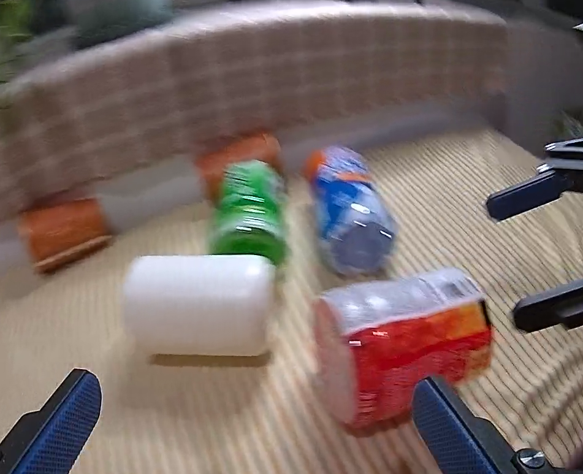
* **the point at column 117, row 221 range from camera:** 393 millimetres
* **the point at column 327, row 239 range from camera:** 299 millimetres
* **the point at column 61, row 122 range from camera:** 304 millimetres
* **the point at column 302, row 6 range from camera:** 396 millimetres
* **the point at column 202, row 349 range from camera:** 241 millimetres
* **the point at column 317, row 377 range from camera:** 251 millimetres
